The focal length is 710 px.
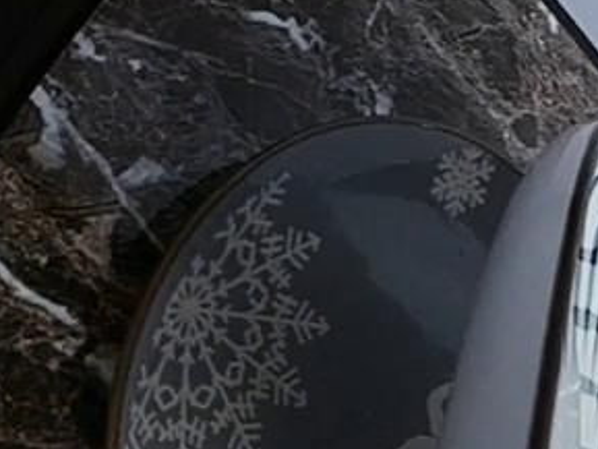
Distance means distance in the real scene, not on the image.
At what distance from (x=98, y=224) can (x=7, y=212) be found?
2.7cm

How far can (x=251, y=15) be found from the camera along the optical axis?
231 mm

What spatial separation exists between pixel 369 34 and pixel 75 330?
0.147 metres

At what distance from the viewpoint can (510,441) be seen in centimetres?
6.6

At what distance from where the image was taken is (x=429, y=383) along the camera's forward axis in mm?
239

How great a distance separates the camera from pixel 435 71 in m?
0.272

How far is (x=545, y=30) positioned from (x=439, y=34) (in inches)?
2.82

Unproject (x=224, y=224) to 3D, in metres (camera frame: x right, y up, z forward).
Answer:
(-0.020, 0.000, 0.195)

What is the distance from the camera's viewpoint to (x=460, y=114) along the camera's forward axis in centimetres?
27.6

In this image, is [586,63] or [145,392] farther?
[586,63]

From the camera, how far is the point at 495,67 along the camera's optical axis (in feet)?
0.955

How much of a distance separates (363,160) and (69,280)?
99 mm

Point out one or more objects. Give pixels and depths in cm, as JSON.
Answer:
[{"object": "snowflake plate", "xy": [278, 431], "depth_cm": 20.7}]

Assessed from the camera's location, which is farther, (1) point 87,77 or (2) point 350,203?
(2) point 350,203

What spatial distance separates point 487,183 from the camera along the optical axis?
9.89 inches

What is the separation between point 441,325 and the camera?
9.59 inches

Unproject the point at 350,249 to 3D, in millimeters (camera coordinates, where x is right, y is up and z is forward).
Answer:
(17, -8, 226)

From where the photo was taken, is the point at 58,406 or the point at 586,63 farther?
the point at 586,63
